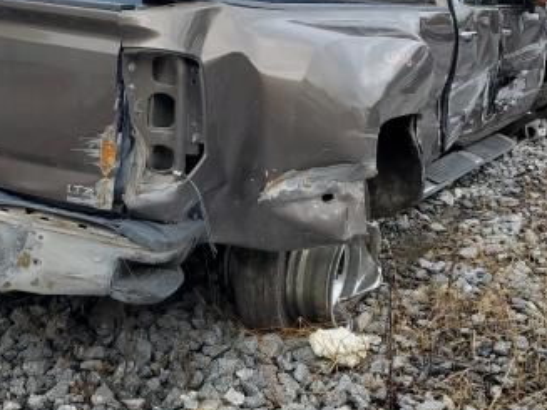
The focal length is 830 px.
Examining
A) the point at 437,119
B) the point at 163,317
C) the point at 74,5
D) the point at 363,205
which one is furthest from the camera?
the point at 437,119

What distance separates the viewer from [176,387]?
10.8 feet

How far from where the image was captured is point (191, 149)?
278 cm

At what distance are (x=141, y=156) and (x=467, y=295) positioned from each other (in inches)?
82.6

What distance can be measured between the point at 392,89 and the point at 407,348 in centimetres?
115

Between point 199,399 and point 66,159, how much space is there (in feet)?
3.59

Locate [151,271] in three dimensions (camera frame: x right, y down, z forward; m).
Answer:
(-0.42, 0.23, 2.86)

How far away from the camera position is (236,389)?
330 centimetres

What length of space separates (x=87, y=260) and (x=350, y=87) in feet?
3.64

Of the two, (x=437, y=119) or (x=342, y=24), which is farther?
(x=437, y=119)

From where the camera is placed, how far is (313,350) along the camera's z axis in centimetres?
357

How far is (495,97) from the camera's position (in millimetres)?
5645

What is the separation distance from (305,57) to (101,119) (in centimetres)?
75

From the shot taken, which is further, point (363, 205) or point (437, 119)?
point (437, 119)

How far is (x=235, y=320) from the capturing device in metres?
3.74

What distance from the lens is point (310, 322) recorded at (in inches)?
147

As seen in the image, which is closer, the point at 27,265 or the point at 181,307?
the point at 27,265

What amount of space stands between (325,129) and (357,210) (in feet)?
1.19

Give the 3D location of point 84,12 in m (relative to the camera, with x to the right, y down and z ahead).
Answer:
(-0.62, -0.63, 2.64)

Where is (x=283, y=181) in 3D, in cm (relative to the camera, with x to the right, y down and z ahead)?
(3, -8, 293)

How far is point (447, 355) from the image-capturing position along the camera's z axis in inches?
142

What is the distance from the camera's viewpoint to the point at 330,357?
11.5 feet

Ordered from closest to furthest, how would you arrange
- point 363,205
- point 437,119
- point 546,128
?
point 363,205, point 437,119, point 546,128
